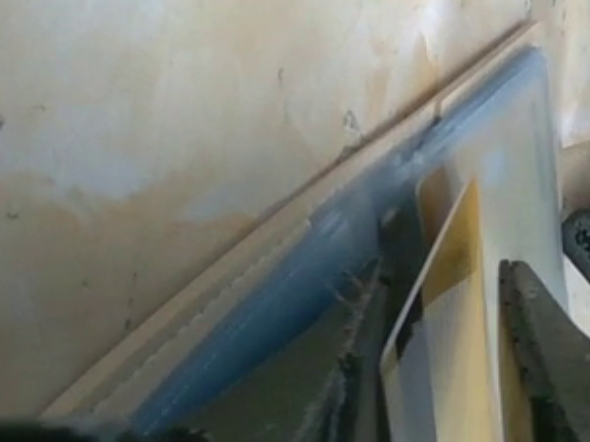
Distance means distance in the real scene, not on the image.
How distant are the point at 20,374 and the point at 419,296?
0.243ft

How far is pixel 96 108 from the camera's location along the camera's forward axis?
0.350 feet

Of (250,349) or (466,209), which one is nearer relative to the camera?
(250,349)

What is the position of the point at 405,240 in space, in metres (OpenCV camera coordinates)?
(0.021, 0.004, 0.159)

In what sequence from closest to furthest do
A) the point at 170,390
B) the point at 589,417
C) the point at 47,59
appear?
the point at 589,417
the point at 47,59
the point at 170,390

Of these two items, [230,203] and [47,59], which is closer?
[47,59]

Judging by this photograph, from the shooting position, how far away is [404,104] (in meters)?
0.161

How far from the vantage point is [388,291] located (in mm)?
148

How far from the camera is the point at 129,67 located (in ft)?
0.359

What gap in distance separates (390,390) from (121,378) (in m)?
0.049

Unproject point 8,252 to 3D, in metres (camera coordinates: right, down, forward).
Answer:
(-0.031, 0.003, 0.100)

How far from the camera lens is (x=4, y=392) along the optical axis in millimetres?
102

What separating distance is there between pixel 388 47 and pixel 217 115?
0.046 metres

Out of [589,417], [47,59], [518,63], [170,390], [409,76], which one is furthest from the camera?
[518,63]

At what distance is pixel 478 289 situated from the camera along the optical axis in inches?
7.02

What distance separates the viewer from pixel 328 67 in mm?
141

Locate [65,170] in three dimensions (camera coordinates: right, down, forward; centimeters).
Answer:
(-2.6, -0.6, 10.5)

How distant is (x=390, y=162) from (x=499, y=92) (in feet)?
0.148

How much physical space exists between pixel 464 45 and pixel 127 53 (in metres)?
0.091

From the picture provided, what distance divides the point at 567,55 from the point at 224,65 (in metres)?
0.138

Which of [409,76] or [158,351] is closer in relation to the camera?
[158,351]

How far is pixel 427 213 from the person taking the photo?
165mm

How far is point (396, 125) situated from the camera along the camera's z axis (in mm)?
161
